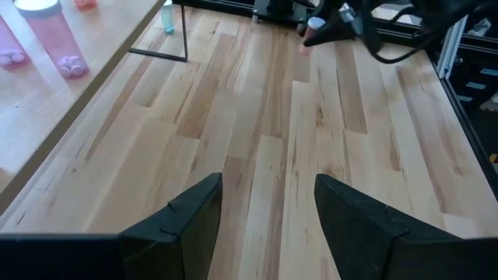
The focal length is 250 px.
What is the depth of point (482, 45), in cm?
58.9
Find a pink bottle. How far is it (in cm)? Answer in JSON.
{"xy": [61, 50], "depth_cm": 20.7}
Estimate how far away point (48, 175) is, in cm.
31.9
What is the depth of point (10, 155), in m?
0.173
